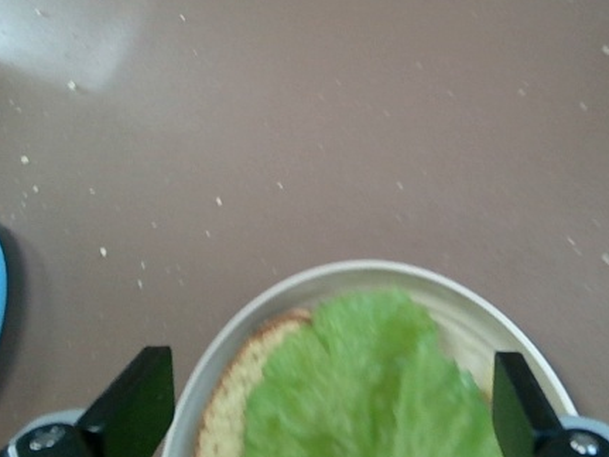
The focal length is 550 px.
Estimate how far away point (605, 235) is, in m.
0.248
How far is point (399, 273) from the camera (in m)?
0.252
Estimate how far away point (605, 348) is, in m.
0.231
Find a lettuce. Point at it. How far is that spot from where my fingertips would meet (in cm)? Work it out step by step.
Where the fingertips would meet: pixel (337, 363), depth ≈ 16.4 cm
Lettuce: pixel (362, 415), depth ≈ 23.0 cm
Ahead = object depth - fingertip depth = 23.0 - 16.4 = 6.6 cm
Right of the fingertips ≈ 0.6 cm
Down from the fingertips ≈ 4.6 cm
Straight-line distance = sqrt(ahead^2 + right^2 + down^2) = sqrt(6.6^2 + 0.6^2 + 4.6^2) = 8.1 cm
